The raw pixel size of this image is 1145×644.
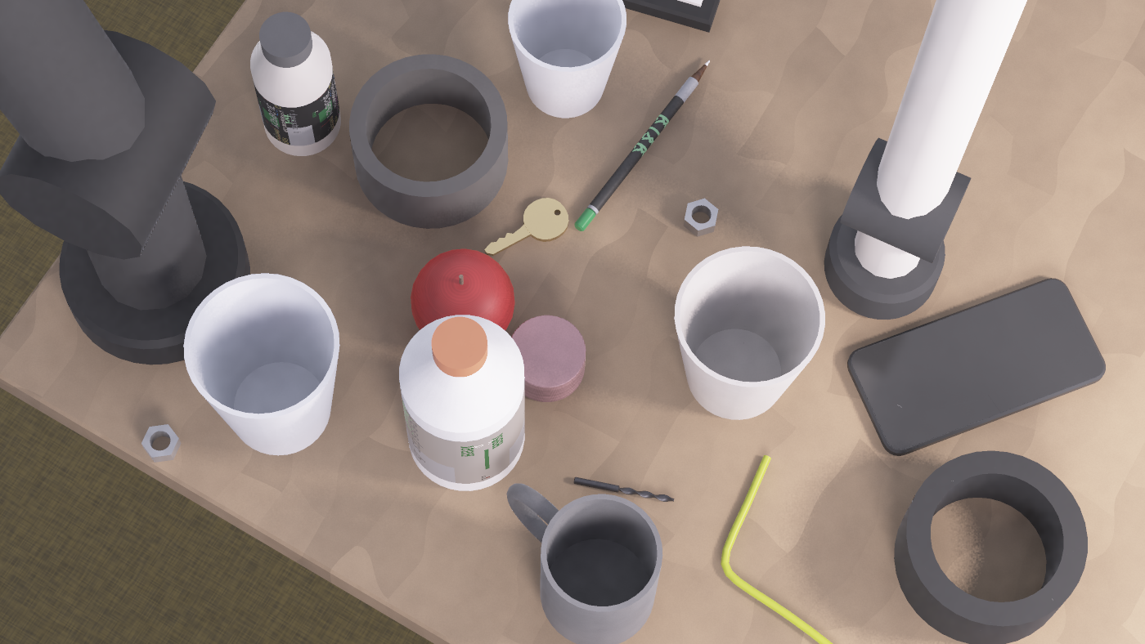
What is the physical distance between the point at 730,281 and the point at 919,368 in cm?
13.4

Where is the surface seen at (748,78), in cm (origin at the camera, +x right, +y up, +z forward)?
(11.2, 15.5, 149.4)

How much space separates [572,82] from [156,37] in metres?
0.947

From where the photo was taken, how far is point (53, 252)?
2.185m

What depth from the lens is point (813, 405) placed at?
1.416 meters

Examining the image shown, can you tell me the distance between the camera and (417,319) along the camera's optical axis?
1.393 m

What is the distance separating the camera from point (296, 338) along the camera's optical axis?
1.384m

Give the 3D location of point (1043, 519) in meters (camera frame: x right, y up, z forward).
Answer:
(0.274, -0.115, 1.370)

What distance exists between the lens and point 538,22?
145.9 centimetres

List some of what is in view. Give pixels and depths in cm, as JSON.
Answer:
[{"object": "pen", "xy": [639, 149], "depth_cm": 146.7}]

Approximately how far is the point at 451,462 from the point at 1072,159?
44.5 centimetres

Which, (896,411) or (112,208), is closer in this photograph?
(112,208)

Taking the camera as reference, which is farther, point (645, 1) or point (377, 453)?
point (645, 1)

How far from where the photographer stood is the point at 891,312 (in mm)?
1421

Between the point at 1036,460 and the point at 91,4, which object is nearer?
the point at 1036,460

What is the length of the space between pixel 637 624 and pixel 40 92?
1.495 feet

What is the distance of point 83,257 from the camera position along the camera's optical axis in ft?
4.607

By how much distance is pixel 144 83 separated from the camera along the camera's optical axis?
4.023 feet
